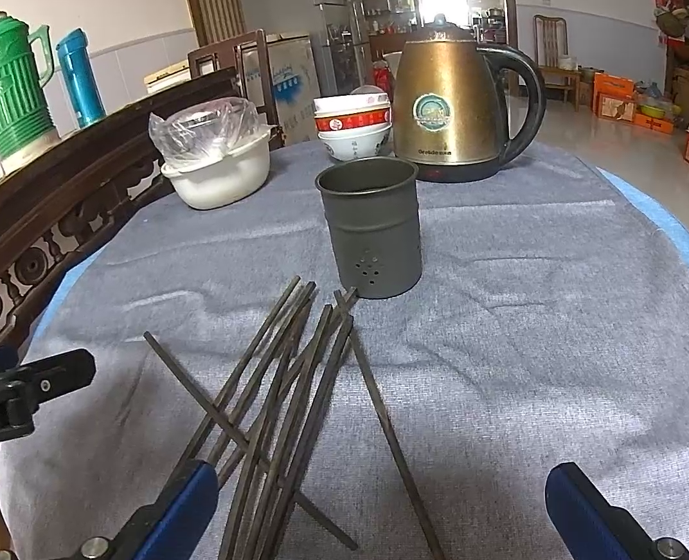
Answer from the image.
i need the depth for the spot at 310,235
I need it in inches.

That's 17.8in.

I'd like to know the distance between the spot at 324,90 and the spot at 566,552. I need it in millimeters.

I'd say 2962mm.

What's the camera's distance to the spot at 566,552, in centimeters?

The camera is 14.3cm from the spot at 566,552.

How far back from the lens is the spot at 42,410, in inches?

The camera is 11.9in from the spot at 42,410.

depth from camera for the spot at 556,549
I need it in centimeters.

Looks like 14.7cm.

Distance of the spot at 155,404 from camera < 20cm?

No

